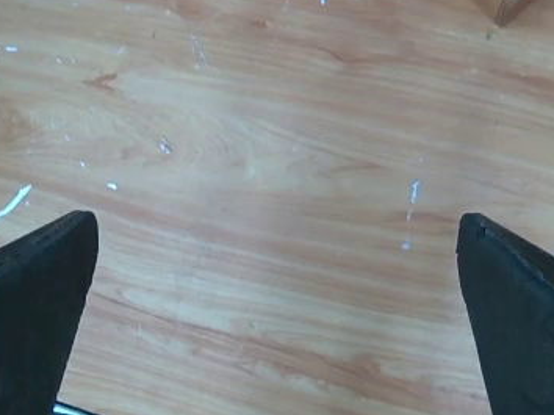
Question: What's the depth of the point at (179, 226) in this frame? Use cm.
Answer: 38.6 cm

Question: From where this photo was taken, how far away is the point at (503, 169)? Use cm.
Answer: 34.8 cm

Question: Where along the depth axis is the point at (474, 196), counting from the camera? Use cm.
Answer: 35.1 cm

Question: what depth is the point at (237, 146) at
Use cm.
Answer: 38.2 cm

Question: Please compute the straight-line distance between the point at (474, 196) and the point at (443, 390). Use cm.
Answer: 11.1 cm

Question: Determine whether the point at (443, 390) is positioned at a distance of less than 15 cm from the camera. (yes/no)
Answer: no

